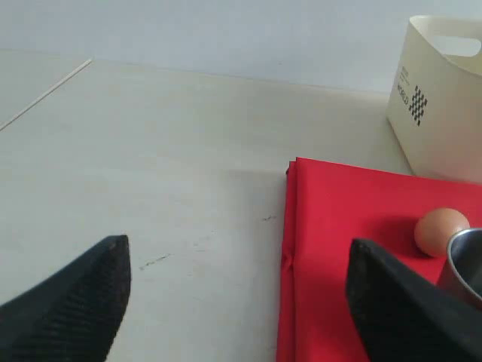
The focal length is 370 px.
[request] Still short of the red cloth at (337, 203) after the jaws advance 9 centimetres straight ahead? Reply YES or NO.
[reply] YES.
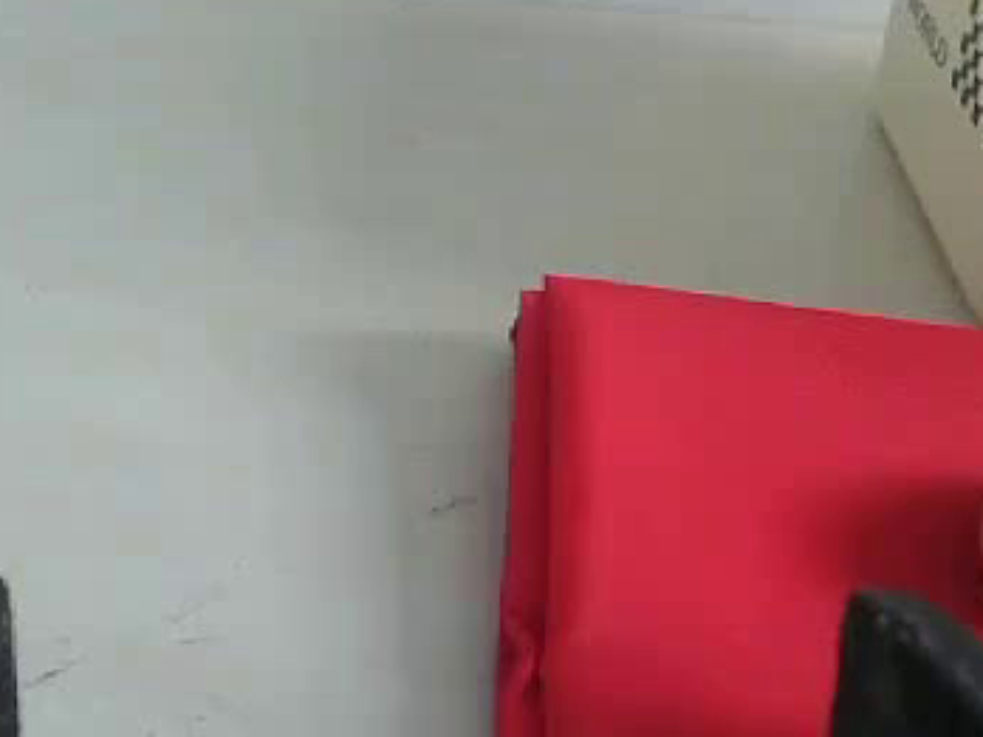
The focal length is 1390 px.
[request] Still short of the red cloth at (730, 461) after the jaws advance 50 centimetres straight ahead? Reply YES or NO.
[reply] NO.
